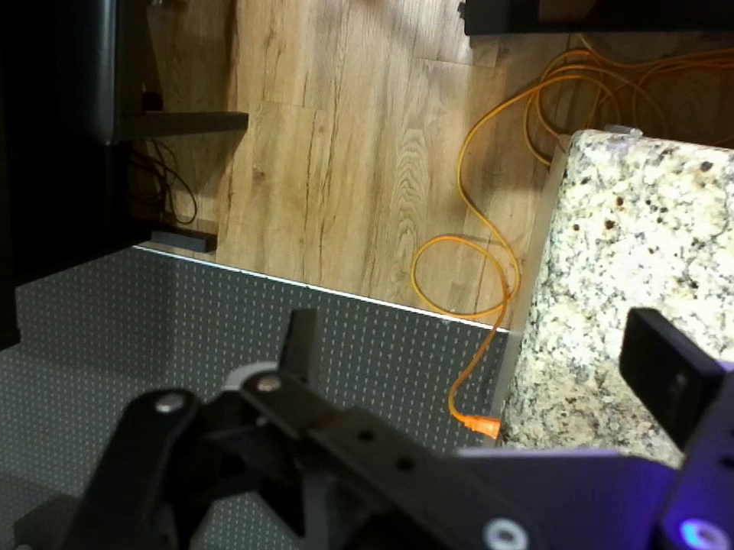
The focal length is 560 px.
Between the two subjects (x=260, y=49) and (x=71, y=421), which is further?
(x=71, y=421)

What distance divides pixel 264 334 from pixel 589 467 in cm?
146.0

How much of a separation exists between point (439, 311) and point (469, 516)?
1.32 m

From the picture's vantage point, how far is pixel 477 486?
7.7 centimetres

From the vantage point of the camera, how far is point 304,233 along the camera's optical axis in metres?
1.41

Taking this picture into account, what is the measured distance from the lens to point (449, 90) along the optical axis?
48.91 inches

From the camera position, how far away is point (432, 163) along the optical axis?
1.29 m

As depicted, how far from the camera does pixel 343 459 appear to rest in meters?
0.09

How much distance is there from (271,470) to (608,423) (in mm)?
383

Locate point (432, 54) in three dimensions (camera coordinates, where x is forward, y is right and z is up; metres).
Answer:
(1.232, 0.143, 0.485)

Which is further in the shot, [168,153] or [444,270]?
[168,153]

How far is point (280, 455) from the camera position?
11.5 centimetres

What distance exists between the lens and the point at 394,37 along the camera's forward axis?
1.24 m

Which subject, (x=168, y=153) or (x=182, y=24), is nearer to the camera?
(x=182, y=24)

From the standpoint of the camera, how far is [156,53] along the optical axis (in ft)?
4.54

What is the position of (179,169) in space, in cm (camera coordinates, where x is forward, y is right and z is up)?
(145.9, -48.7, 27.3)

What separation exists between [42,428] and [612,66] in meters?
1.95
